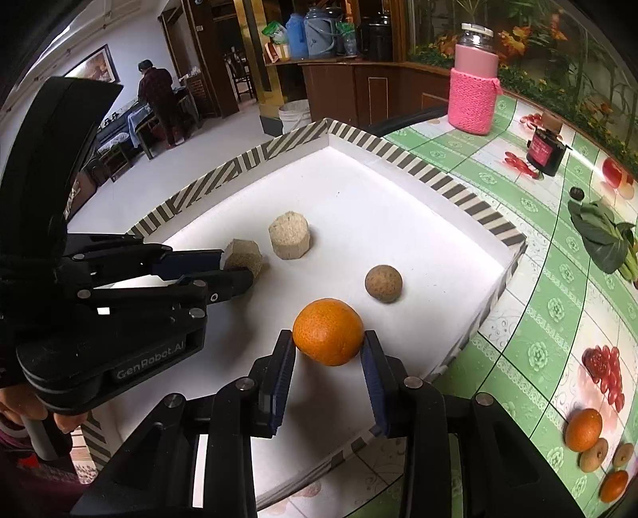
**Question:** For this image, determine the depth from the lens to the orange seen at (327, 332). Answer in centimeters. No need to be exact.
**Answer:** Roughly 10 cm.

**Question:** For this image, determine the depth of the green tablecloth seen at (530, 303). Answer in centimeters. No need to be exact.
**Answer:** Roughly 14 cm.

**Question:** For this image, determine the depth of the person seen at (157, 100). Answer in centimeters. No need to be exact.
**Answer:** Roughly 189 cm.

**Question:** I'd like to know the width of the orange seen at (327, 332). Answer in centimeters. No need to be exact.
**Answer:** Roughly 3 cm.

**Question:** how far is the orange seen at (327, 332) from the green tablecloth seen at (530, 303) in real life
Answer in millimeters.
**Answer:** Roughly 158 mm.

